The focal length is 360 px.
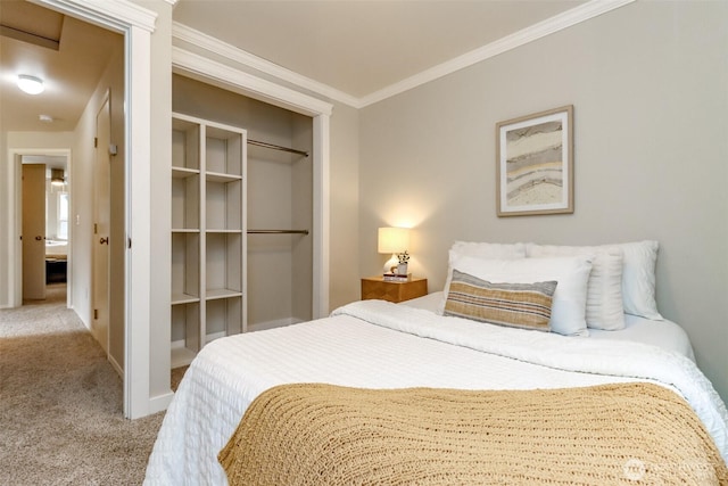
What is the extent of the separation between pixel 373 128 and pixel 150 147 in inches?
86.3

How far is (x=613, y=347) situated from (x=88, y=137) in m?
5.01

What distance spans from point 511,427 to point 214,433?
0.90 meters

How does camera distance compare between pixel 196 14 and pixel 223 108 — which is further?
pixel 223 108

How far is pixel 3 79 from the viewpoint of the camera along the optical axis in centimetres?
341

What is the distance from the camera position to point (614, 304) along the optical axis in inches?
73.0

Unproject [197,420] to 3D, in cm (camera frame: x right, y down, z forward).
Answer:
(-58, 62, 126)

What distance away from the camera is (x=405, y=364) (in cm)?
124

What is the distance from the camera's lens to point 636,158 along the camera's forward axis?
2152 millimetres

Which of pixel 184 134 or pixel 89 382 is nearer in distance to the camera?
pixel 89 382

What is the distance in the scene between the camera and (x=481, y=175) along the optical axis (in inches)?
113

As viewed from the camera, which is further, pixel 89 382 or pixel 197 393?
pixel 89 382

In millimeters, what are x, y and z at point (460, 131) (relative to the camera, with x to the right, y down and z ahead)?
(799, -927, 3002)

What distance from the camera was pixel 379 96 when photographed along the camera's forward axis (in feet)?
11.9

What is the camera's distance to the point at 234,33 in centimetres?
266

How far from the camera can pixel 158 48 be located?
84.9 inches

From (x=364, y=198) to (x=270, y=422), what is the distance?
3.08 m

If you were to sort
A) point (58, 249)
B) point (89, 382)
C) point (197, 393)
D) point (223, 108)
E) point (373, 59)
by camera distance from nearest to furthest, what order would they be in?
point (197, 393)
point (89, 382)
point (373, 59)
point (223, 108)
point (58, 249)

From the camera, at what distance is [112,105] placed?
2.89 metres

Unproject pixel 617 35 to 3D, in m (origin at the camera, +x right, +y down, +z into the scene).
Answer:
(1.55, -1.27, 2.22)

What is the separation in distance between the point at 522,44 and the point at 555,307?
199 centimetres

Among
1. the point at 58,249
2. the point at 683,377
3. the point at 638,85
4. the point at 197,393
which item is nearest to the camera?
the point at 683,377

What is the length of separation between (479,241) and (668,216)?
3.81 ft
